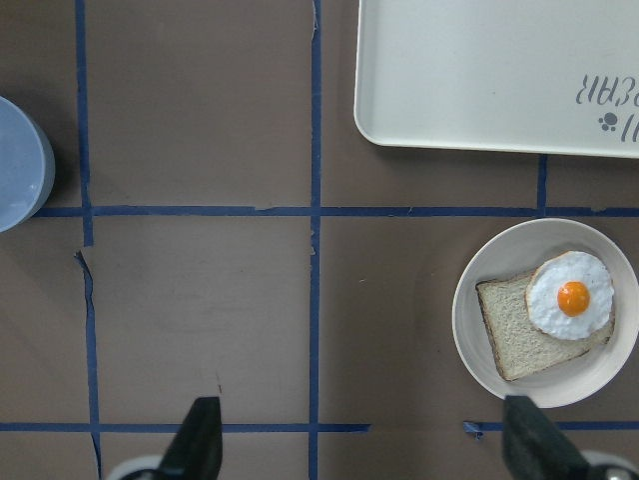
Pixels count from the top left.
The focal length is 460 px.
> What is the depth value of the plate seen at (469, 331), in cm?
49.2
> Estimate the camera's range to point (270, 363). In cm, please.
50.4
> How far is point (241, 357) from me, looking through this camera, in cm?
50.3
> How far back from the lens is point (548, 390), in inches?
19.5
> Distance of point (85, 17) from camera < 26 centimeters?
no
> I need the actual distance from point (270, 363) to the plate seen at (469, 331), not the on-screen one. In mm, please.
217
